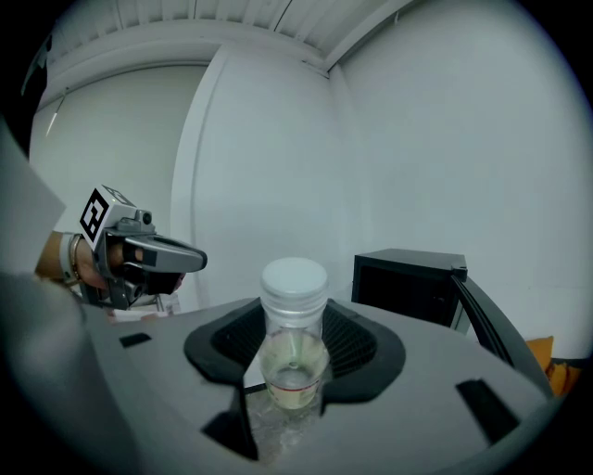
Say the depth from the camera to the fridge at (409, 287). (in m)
Somewhere near 0.385 metres.
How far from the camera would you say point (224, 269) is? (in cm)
Somewhere near 61.1 centimetres.
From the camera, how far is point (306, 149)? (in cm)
About 80.8 centimetres from the camera.
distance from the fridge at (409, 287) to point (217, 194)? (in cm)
About 86.9 centimetres, straight-line.
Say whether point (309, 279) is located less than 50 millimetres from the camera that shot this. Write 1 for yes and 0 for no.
0
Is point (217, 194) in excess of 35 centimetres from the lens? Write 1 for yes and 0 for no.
1
